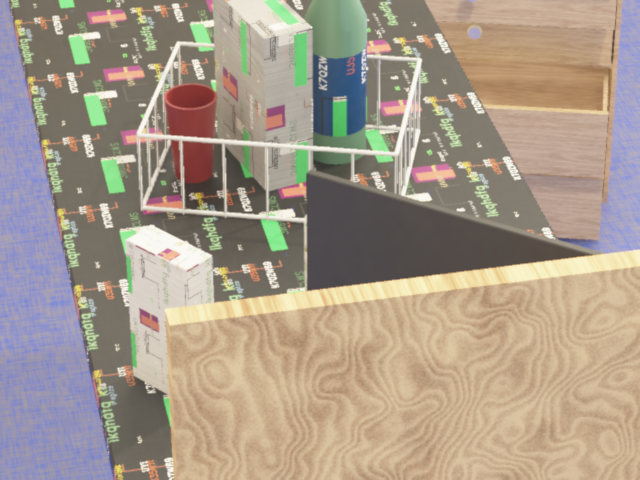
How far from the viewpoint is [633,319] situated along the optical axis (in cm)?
164.3

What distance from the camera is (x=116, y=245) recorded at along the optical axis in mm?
2698

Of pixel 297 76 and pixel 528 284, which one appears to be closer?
pixel 528 284

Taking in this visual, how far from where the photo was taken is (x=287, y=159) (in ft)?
9.141

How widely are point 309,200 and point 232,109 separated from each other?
84.3cm

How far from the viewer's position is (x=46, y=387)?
4.040 m

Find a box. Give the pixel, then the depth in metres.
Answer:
[264,86], 2.717 metres

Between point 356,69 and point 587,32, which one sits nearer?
point 356,69

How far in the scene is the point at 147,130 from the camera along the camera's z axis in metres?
2.754

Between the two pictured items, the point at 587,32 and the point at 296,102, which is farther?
the point at 587,32

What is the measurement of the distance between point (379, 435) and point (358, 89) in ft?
3.945

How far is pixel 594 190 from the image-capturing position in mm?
4356

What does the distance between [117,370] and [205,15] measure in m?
0.842

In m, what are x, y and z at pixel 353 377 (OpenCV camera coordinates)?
(0.024, 0.097, 1.617)

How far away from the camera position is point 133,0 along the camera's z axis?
323.2 cm

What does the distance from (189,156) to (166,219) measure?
0.093 metres

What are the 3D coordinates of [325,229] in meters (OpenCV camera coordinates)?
(0.005, -0.009, 2.013)

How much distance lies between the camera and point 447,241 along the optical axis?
76.79 inches
